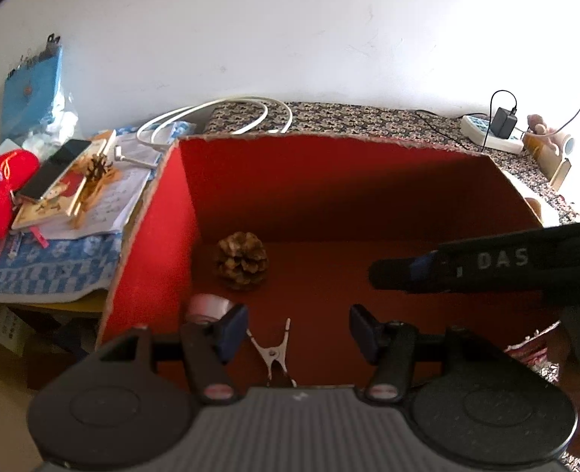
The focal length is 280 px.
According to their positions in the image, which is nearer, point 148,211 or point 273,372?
point 148,211

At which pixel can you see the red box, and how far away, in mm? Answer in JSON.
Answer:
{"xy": [158, 254], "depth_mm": 166}

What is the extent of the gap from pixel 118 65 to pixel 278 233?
0.547 meters

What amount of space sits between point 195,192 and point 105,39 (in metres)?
0.522

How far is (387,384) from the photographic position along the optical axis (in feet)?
0.198

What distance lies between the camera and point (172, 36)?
0.427m

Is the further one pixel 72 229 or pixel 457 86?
pixel 457 86

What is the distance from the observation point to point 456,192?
0.831 ft

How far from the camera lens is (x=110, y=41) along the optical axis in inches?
15.69

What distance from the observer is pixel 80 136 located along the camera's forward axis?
1.663 feet

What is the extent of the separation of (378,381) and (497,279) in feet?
0.191

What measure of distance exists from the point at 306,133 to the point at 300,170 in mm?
34

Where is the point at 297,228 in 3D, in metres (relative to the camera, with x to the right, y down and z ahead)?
(0.007, -0.008, 0.280)

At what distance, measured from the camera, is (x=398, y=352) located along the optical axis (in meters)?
0.077

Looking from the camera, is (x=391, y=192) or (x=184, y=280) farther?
(x=391, y=192)

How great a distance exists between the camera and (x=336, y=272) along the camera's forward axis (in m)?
0.272

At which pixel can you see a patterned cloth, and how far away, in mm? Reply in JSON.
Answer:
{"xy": [369, 113], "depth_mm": 539}

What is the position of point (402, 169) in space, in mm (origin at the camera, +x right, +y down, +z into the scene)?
(101, -60, 234)

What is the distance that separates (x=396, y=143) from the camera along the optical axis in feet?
0.703
